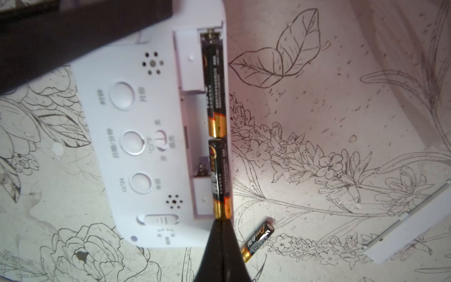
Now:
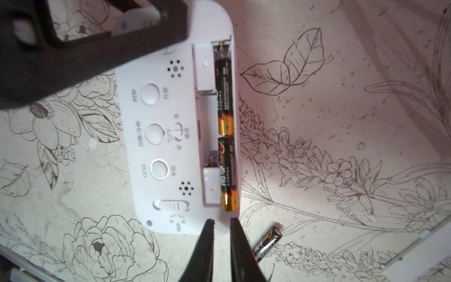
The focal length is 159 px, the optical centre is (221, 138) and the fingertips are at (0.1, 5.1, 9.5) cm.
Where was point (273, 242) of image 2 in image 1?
[266, 236]
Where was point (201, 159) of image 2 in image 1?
[190, 170]
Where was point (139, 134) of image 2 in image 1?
[112, 144]
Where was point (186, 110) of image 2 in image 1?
[169, 115]
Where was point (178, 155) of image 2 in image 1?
[162, 166]
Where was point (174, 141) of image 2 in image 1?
[157, 151]
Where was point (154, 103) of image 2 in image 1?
[128, 107]
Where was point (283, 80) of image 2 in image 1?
[276, 71]
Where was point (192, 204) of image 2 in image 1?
[182, 217]
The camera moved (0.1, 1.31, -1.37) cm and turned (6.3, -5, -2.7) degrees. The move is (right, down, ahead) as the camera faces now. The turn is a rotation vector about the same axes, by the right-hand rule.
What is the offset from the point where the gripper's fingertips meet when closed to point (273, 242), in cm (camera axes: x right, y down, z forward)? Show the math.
In image 1: (266, 236)
Lens distortion: small
With the camera's turn undone = (266, 236) rotated by (-6.3, 5, 2.7) degrees = (280, 268)
Disparity in y = 268 - 242 = 26 px
Pixels from centre = 268 - 138 = 130 px
Depth = (focal length · move down - pixels from centre · move ahead) / disparity = (159 · 1.31 - 130 · (-1.37)) / 26 = (208.29 - (-178.1)) / 26 = 386.39 / 26 = 14.9 cm
Right of the camera ≈ 4.9 cm
Down from the camera ≈ 9.2 cm
Offset = (right, down, depth) - fingertips = (4.9, 9.2, 14.9) - (0.1, 5.1, 9.5) = (4.8, 4.1, 5.4) cm
If I closed now, would that point be between the fingertips? no
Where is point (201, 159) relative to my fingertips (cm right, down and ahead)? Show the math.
In image 1: (190, 170)
Lens distortion: small
With the camera's turn undone = (190, 170) rotated by (-6.3, 5, 2.7) degrees = (202, 187)
Disparity in y = 187 - 159 = 28 px
Pixels from centre = 187 - 138 = 49 px
Depth = (focal length · move down - pixels from centre · move ahead) / disparity = (159 · 1.31 - 49 · (-1.37)) / 28 = (208.29 - (-67.13)) / 28 = 275.42 / 28 = 9.8 cm
Right of the camera = (x - centre x) · depth / focal length = (201 - 221) · 9.8 / 159 = -1.2 cm
Down from the camera = (y - centre y) · depth / focal length = (159 - 138) · 9.8 / 159 = 1.3 cm
Offset = (right, down, depth) - fingertips = (-1.2, 1.3, 9.8) - (0.1, 5.1, 9.5) = (-1.3, -3.8, 0.3) cm
If I closed now, would that point be between the fingertips? no
